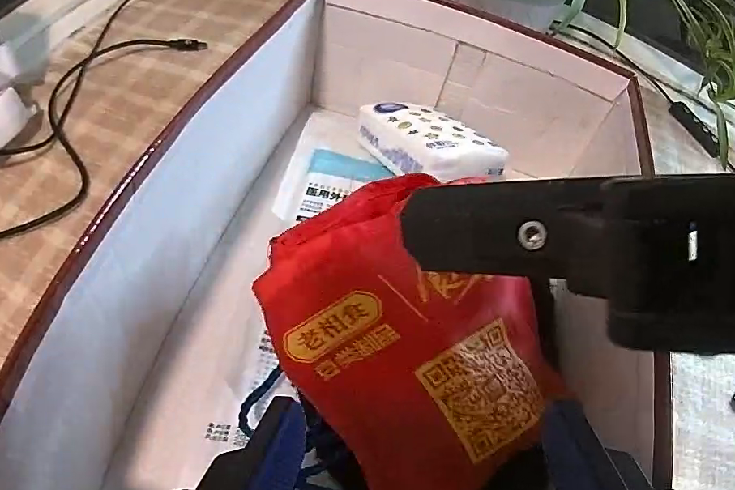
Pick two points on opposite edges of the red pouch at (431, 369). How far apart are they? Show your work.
Actual span: about 10.5 cm
Edges: (335, 204), (492, 474)
Apparent span = sqrt((492 - 335)^2 + (474 - 204)^2) = 312 px
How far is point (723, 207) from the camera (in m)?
0.045
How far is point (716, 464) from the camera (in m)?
0.242
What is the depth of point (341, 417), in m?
0.140
